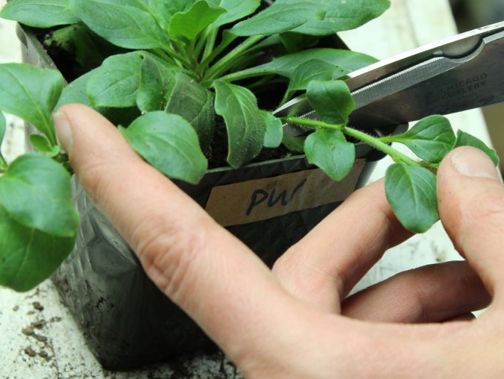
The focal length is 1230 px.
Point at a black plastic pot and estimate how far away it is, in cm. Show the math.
Position in the image: (230, 201)
Edge pixels: (86, 338), (342, 43)
Size in pixels = √((342 - 86)² + (338 - 43)²) = 391 px
Real size ≈ 11.2 cm
Depth = focal length · real size / size in pixels = 1230 · 11.2 / 391 = 35.2 cm
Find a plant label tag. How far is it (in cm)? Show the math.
Position in the image: (278, 194)
Edge pixels: (204, 208), (357, 178)
Size in pixels = √((357 - 204)² + (208 - 178)²) = 156 px
Real size ≈ 4.2 cm
Depth = focal length · real size / size in pixels = 1230 · 4.2 / 156 = 33.1 cm
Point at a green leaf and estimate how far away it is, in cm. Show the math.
Position in the image: (304, 56)
Edge pixels: (228, 76), (372, 56)
Size in pixels = √((372 - 228)² + (76 - 56)²) = 145 px
Real size ≈ 4.1 cm
Depth = focal length · real size / size in pixels = 1230 · 4.1 / 145 = 34.8 cm
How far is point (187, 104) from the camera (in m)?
0.31
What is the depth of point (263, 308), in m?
0.29
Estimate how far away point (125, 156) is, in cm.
29.3
